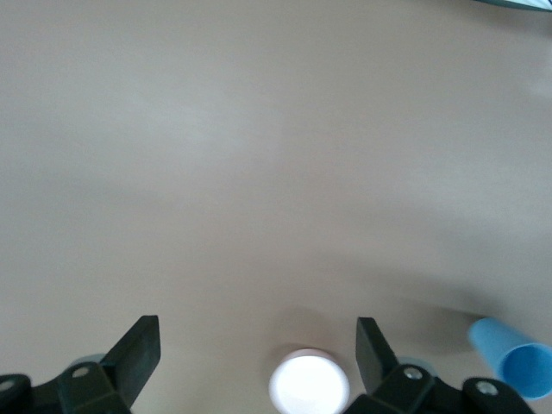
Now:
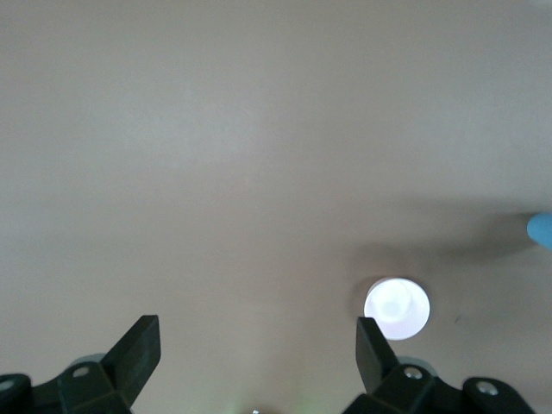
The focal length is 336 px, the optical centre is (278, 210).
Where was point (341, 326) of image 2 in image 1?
[248, 389]
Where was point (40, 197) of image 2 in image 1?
out of view
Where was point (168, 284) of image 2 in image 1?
[68, 300]
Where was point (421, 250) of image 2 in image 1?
[351, 327]
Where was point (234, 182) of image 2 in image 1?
[162, 207]
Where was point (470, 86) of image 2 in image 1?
[440, 164]
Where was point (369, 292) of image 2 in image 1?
[285, 360]
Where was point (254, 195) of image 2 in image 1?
[182, 226]
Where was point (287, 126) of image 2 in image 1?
[233, 159]
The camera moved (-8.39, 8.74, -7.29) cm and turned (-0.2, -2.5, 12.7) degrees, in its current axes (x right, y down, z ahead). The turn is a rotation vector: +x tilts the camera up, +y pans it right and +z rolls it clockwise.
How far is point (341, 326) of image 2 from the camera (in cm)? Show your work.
Same point in image 1: (248, 389)
Lens distortion: small
With the camera's turn undone = (248, 389) rotated by (0.2, 2.5, -12.7) degrees = (302, 388)
Shift in y = 388 - 326 = 62 px
Pixels from centre = 388 - 210 = 178 px
Depth = (focal length * move down - pixels from centre * move ahead) / shift = (336 * 8.74 - 178 * (-7.29)) / 62 = (2936.64 - (-1297.62)) / 62 = 4234.26 / 62 = 68.3 cm
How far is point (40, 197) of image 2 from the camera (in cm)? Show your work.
Same point in image 1: out of view, so can't triangulate
Estimated depth ~ 68.9 cm
